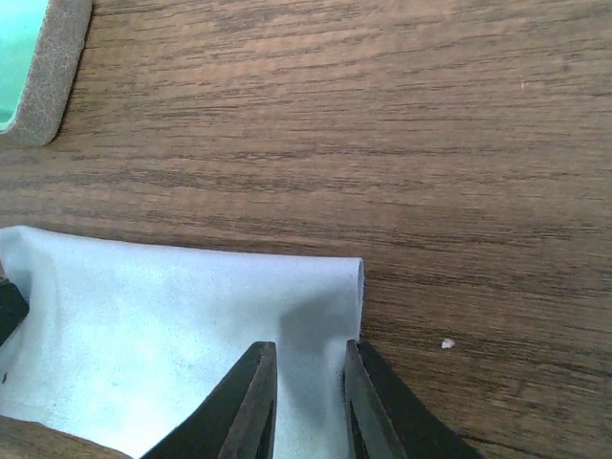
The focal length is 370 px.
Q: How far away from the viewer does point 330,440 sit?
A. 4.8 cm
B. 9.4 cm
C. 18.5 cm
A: B
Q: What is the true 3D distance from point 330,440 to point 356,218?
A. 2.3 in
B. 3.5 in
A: A
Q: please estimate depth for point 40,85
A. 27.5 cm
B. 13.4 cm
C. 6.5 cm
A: B
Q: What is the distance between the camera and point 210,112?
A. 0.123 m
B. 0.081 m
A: A
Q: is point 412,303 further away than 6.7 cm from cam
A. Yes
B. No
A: A
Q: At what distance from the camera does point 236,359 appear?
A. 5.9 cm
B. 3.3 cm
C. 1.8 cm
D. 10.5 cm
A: D
